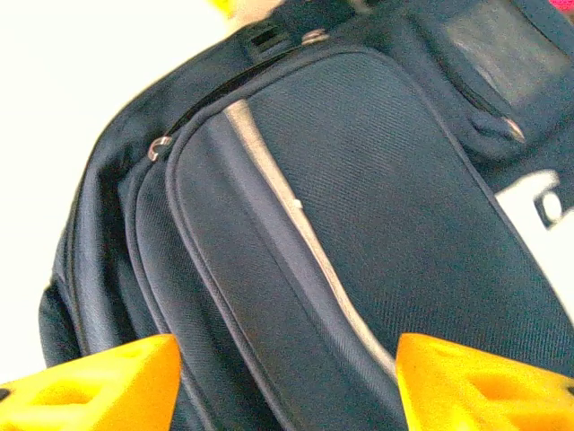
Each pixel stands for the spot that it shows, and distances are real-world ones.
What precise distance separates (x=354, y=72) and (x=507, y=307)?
153mm

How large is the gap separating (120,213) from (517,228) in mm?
228

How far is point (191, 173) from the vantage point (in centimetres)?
16.5

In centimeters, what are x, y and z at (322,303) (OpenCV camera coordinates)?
(1.6, 3.9, 16.4)

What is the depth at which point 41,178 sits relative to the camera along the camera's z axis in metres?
0.232

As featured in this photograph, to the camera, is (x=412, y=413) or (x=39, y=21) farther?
(x=39, y=21)

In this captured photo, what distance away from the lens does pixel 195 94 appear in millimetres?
219

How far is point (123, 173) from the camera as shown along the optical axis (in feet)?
0.589

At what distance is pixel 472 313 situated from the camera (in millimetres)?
182

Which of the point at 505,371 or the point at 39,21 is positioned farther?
the point at 39,21

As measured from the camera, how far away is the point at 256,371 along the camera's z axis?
0.508ft

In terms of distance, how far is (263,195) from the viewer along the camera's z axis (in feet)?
0.550

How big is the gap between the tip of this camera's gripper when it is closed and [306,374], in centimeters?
7.6

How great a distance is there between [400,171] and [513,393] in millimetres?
140

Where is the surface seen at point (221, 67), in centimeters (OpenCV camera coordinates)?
(-4.4, -10.0, 23.3)

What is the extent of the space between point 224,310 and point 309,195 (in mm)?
67

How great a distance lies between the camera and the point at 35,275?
220 millimetres

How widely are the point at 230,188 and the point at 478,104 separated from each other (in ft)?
0.565

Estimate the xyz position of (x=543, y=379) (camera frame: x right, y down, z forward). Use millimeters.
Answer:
(49, 31, 67)

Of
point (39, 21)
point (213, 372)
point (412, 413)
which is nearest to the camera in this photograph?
point (412, 413)

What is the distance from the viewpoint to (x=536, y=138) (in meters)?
0.237

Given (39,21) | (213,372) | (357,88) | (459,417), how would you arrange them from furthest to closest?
(39,21) → (357,88) → (213,372) → (459,417)

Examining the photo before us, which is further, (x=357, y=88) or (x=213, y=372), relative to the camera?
(x=357, y=88)

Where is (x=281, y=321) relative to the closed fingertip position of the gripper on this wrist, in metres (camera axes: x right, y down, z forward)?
(-0.003, 0.011, 0.069)

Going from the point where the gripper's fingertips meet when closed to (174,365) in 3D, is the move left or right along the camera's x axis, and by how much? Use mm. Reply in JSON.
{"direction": "left", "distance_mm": 29}

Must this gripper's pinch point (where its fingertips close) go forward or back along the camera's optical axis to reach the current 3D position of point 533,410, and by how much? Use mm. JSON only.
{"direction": "back", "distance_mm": 35}

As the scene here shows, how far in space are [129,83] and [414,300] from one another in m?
0.245
